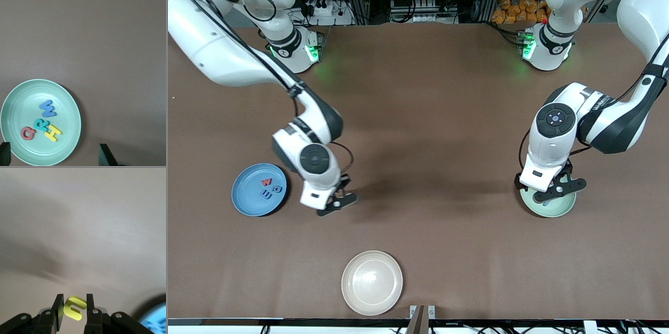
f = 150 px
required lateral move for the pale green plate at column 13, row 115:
left
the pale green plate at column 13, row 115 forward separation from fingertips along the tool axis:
211 millimetres
